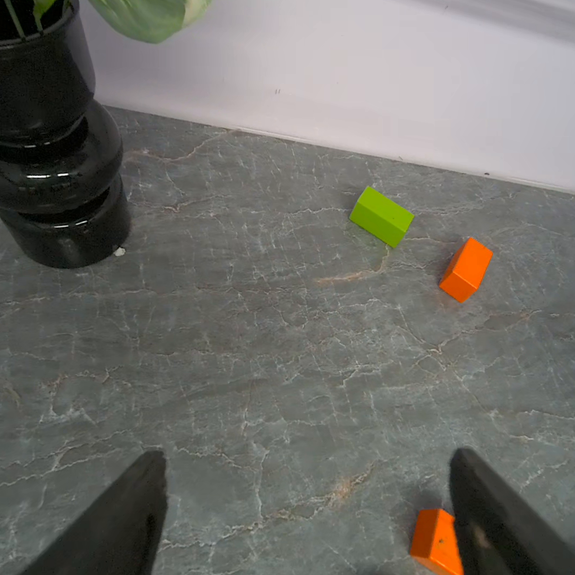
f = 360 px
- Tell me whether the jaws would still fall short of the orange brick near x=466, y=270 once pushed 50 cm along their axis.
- no
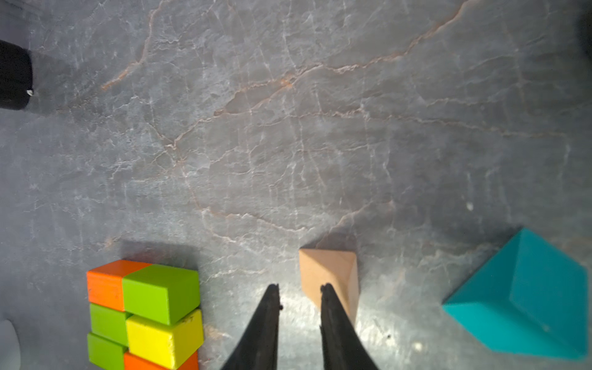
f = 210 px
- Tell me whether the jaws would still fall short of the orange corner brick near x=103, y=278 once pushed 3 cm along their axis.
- yes
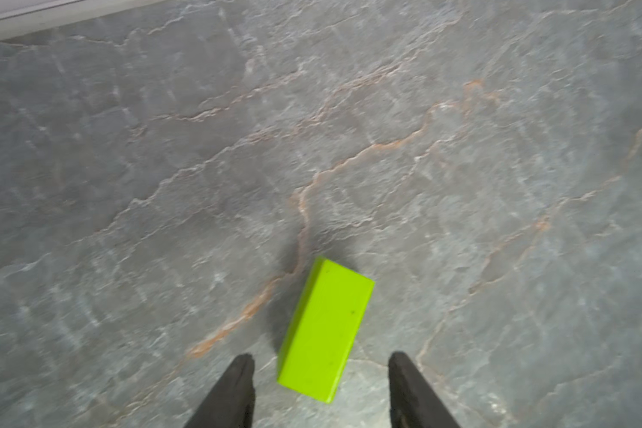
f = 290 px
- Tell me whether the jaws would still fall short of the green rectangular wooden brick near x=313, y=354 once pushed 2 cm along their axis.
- yes
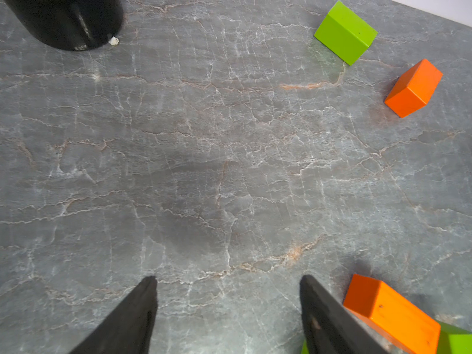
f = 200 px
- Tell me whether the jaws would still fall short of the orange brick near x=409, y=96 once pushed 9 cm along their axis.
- yes
